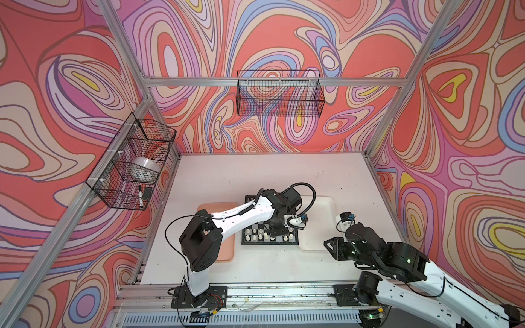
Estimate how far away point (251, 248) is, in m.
0.867
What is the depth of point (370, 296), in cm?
65.1
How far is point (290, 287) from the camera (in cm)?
78.6
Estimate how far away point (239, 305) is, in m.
0.740
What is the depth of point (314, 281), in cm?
80.3
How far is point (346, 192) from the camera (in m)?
1.067
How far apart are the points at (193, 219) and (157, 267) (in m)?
0.507
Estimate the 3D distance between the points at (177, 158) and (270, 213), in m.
0.906
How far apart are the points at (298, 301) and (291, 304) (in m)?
0.027
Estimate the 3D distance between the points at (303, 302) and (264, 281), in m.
0.162
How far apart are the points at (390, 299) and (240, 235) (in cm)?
57.5
